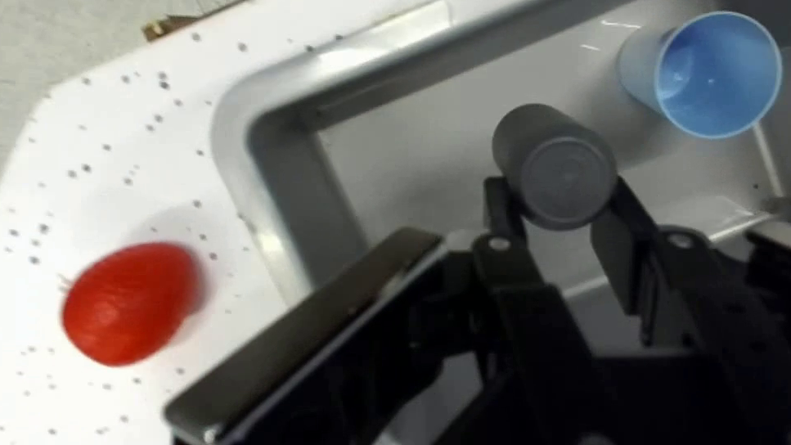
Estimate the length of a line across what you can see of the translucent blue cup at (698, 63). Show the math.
Actual size ≈ 4.8 cm
Edges: (689, 21), (716, 138)
Apparent size = √((716 - 689)² + (138 - 21)²) = 120 px
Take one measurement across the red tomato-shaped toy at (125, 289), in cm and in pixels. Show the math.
Actual size ≈ 4.1 cm
Edges: (104, 258), (163, 346)
Apparent size = √((163 - 104)² + (346 - 258)²) = 106 px
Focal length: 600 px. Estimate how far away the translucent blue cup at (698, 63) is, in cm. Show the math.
Depth = focal length · actual size / apparent size = 600 · 4.8 / 120 = 24.0 cm
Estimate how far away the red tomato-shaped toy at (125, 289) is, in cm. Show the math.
Depth = focal length · actual size / apparent size = 600 · 4.1 / 106 = 23.2 cm
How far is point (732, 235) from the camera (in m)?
0.298
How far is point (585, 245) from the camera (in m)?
0.306
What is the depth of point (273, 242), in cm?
23.8
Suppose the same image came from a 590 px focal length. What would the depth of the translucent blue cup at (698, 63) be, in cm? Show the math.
Depth = focal length · actual size / apparent size = 590 · 4.8 / 120 = 23.6 cm
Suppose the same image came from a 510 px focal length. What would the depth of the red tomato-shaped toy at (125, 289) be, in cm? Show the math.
Depth = focal length · actual size / apparent size = 510 · 4.1 / 106 = 19.7 cm
